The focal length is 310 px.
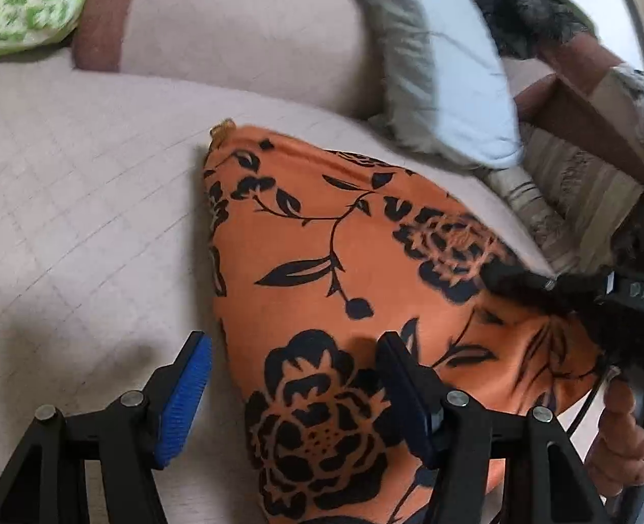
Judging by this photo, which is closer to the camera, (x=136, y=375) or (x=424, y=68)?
(x=136, y=375)

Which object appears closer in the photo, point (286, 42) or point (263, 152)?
point (263, 152)

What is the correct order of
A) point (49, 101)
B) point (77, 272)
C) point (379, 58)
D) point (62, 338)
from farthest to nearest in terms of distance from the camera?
point (379, 58), point (49, 101), point (77, 272), point (62, 338)

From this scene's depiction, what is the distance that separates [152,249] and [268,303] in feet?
0.339

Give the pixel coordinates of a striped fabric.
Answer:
(578, 192)

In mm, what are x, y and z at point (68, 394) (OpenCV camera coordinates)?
(-129, 71, 111)

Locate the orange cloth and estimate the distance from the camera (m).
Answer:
(344, 313), 0.140 m

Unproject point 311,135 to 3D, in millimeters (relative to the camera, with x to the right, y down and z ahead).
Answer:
(-12, -169, 396)

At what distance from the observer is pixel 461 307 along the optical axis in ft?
0.520

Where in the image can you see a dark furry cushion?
(523, 8)

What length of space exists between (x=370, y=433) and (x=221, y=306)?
9.6 cm

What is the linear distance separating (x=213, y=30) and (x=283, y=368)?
458 millimetres

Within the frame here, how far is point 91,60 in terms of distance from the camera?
29.1 cm

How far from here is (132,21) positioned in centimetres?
28.0

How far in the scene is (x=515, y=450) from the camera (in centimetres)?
6.2

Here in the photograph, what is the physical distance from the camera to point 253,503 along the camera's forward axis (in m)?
0.126

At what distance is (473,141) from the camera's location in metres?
0.464

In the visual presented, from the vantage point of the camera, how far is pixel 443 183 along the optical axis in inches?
18.91

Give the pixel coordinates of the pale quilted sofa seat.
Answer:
(12, 210)

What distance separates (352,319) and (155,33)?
0.459 metres

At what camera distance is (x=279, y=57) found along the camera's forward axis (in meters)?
0.406
